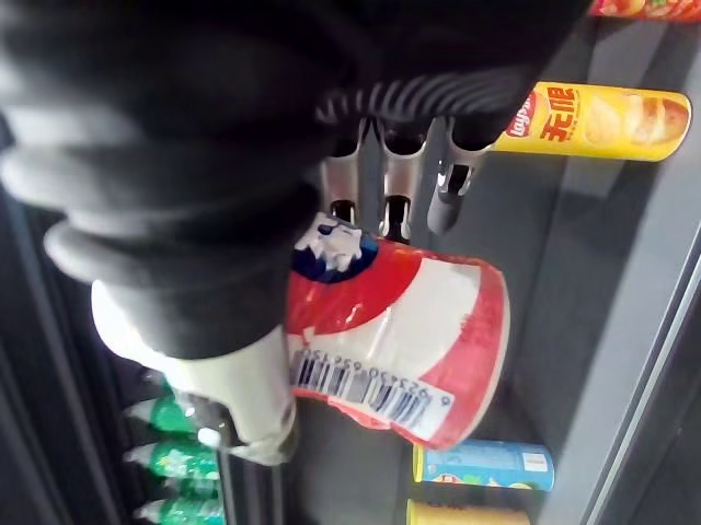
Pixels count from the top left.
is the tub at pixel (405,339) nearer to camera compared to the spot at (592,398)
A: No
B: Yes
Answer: B
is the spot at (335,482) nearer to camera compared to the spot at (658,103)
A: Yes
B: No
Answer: B
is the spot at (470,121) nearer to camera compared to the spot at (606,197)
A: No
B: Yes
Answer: B
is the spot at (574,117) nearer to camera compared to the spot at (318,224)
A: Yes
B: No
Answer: B
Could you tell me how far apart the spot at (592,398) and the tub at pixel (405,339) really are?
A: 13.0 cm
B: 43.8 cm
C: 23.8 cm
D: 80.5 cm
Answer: B
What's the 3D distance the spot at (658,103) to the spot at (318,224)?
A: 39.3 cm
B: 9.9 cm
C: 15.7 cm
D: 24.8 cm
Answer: A
